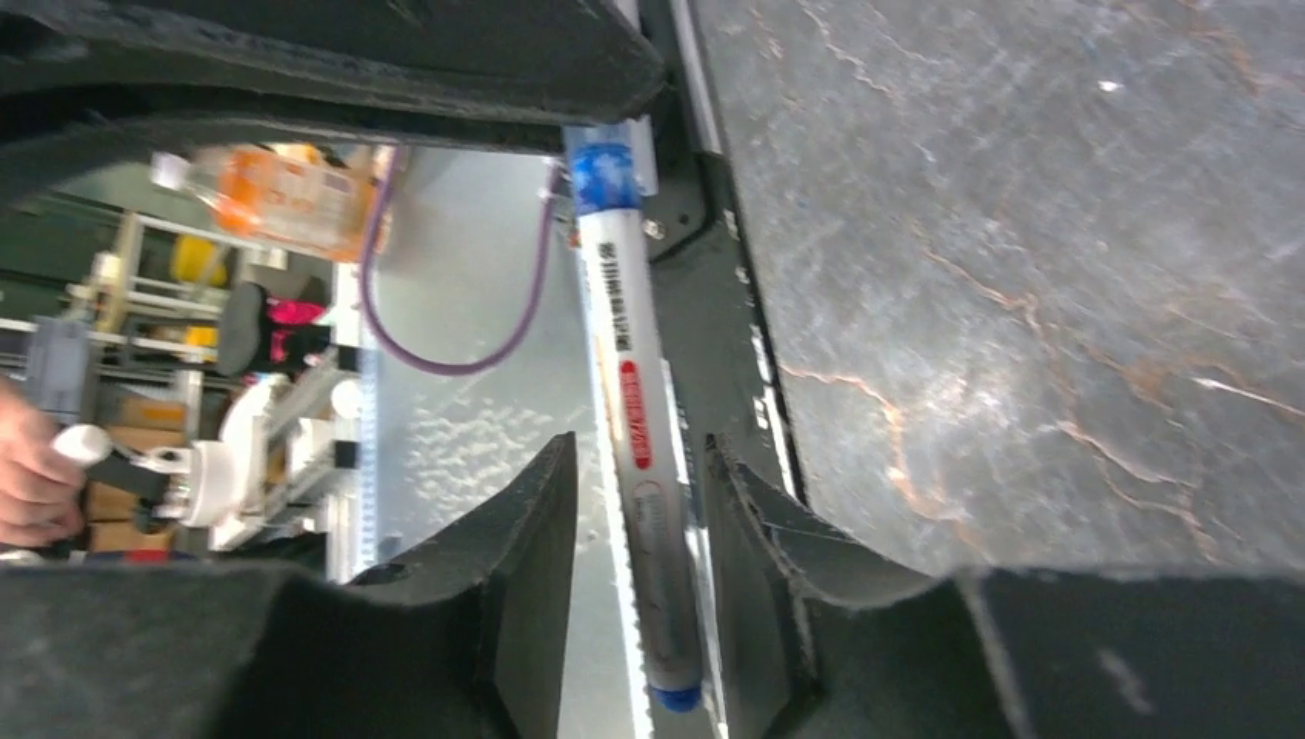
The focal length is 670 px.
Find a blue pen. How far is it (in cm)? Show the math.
Position in the image: (605, 188)
Edge pixels: (608, 423), (670, 413)
Span in the image = sqrt((670 - 608)^2 + (423 - 413)^2) = 63 px
Physical span ≈ 1.1 cm
Distance from the camera = focal length * physical span / span in the image = 670 * 1.1 / 63 = 11.7 cm
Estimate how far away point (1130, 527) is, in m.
0.213
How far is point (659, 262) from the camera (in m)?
0.394
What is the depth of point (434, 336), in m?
0.601
